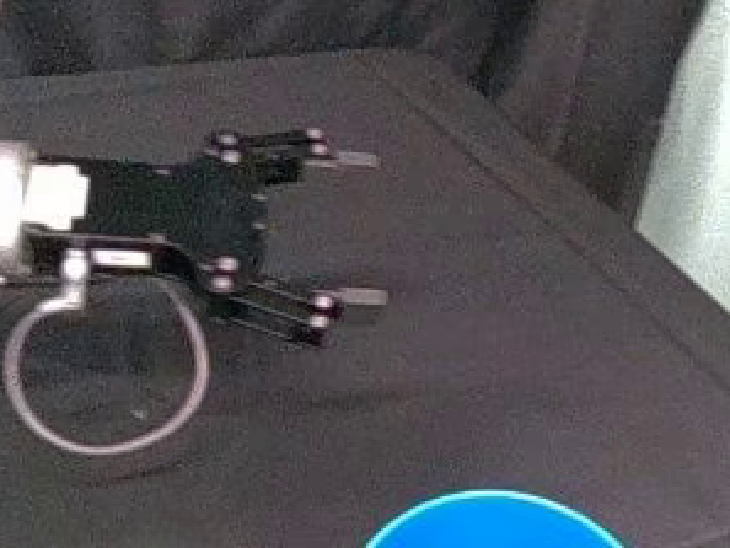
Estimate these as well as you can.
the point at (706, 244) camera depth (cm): 99.1
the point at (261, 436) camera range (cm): 48.3
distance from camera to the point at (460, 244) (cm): 64.0
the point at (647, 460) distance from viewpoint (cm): 48.2
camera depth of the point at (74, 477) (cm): 45.5
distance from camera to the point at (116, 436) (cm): 47.8
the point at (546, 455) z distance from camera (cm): 48.2
